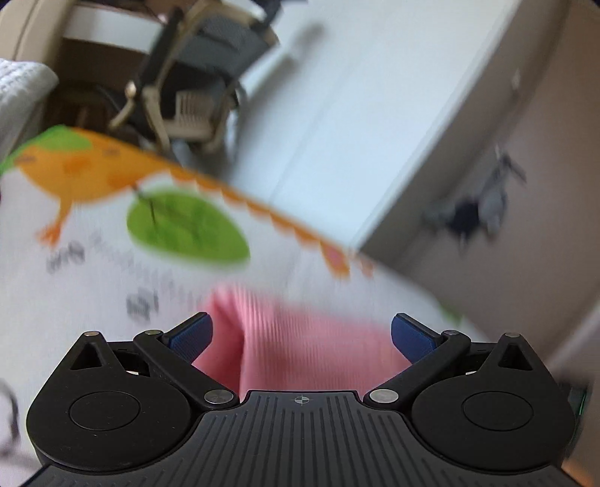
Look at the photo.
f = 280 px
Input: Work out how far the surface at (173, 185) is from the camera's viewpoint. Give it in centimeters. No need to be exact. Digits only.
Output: 37
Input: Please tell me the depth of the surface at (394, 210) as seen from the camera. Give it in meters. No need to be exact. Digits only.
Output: 0.81
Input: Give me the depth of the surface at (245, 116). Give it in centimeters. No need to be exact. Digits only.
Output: 116
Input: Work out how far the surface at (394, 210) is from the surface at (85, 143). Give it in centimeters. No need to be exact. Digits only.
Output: 80
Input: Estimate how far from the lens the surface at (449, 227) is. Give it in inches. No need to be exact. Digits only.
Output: 41
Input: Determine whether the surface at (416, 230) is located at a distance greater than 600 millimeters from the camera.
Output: yes
